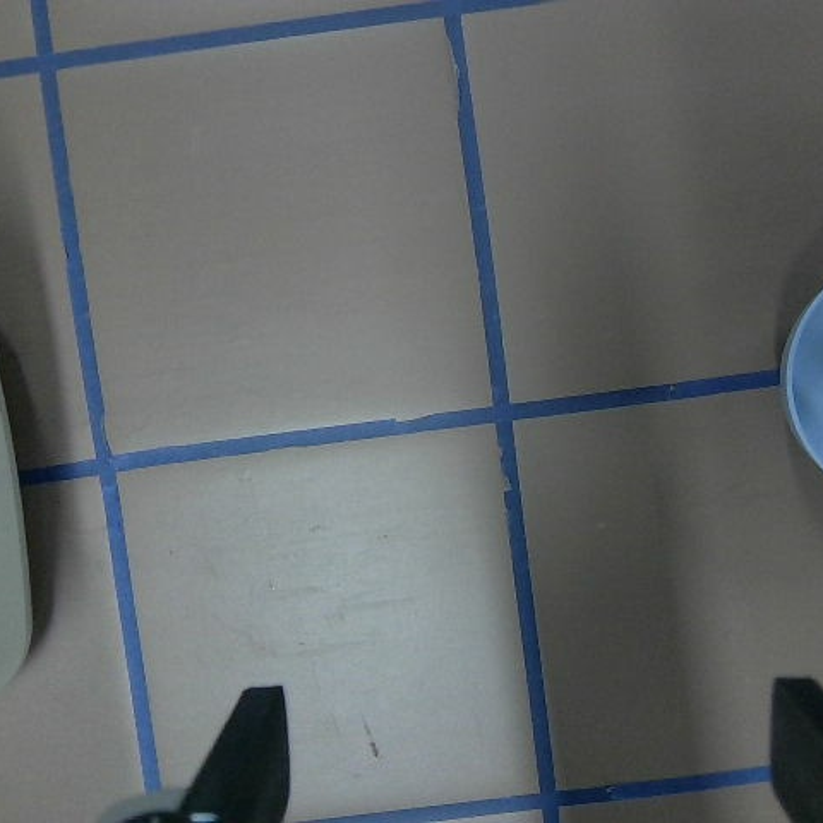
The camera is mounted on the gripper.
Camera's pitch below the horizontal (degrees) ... 85 degrees
